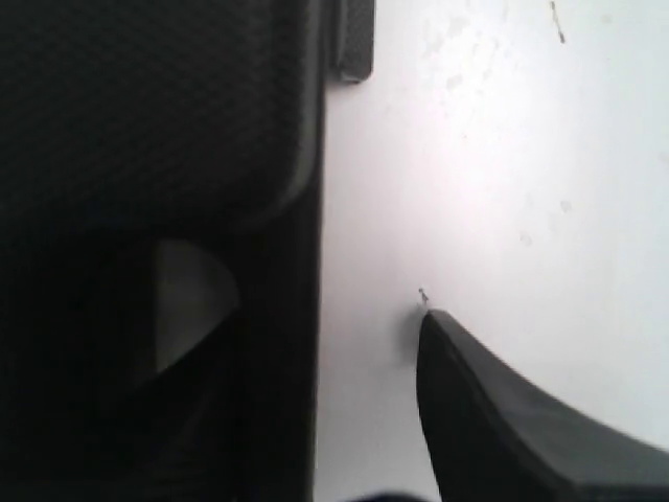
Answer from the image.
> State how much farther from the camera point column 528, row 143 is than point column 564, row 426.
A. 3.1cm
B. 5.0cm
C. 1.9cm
B
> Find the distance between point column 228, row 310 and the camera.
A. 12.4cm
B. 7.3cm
A
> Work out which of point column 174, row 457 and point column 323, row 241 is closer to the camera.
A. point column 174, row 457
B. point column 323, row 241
A
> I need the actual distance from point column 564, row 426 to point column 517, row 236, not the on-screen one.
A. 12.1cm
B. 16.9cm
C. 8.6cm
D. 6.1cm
D
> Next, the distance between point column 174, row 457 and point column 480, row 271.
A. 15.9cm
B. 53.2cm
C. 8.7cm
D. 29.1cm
C
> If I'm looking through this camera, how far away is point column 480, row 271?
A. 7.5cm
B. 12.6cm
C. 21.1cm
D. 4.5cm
B
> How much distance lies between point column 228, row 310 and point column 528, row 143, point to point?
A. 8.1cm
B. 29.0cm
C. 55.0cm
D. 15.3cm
A
